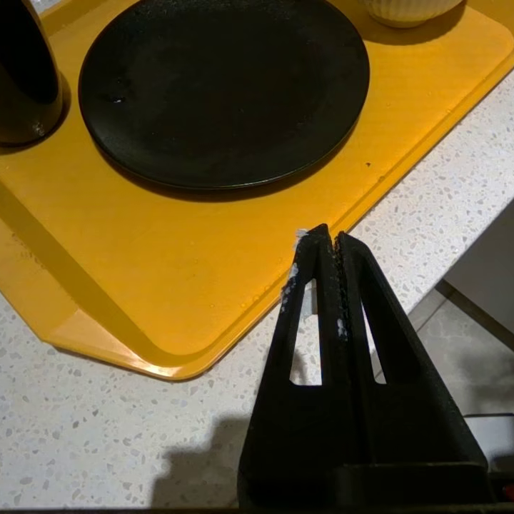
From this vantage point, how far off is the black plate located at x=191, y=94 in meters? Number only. 0.340
